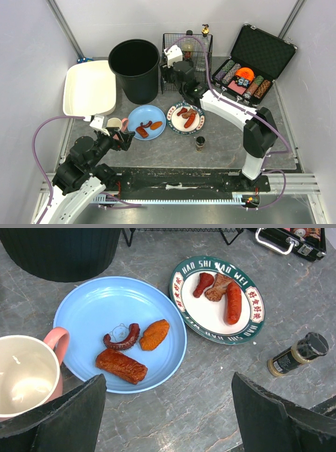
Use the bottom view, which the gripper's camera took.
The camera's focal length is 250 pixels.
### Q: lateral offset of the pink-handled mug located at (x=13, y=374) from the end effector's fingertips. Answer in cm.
left 18.5 centimeters

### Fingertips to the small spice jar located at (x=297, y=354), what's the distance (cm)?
31.8 centimeters

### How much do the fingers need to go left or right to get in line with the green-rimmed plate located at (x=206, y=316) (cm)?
right 6.6 centimeters

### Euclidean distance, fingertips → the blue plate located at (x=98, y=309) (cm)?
28.5 centimeters

